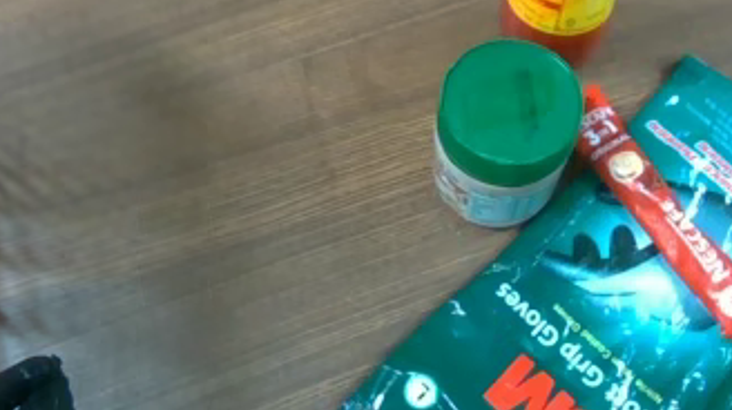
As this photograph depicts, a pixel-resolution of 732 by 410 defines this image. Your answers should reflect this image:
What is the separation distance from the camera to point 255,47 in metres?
0.439

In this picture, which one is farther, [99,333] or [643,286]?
[99,333]

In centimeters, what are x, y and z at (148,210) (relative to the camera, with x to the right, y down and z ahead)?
(-11.7, 0.2, 40.5)

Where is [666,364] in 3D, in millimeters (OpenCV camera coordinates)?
(142, 75, 339)

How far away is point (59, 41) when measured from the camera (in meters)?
0.451

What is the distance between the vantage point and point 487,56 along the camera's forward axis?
12.96 inches

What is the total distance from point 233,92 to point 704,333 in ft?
0.937

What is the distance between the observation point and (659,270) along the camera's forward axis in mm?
354

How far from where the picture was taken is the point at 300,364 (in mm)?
368

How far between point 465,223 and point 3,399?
316mm

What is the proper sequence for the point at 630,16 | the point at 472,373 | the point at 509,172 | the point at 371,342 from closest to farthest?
1. the point at 509,172
2. the point at 472,373
3. the point at 371,342
4. the point at 630,16

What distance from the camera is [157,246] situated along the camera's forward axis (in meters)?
0.396

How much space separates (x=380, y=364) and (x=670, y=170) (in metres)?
0.182

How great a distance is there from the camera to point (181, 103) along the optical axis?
0.429m

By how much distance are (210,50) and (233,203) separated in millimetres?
103

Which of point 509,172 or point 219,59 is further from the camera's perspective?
point 219,59

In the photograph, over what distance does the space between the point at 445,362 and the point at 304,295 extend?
0.081 meters

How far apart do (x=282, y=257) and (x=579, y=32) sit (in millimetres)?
197

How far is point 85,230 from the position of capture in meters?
0.403

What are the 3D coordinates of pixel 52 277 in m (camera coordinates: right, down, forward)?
(-0.162, 0.037, 0.395)

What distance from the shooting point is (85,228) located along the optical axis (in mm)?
403

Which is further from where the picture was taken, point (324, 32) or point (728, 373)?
point (324, 32)

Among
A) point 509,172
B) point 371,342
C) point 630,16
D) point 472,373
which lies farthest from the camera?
point 630,16
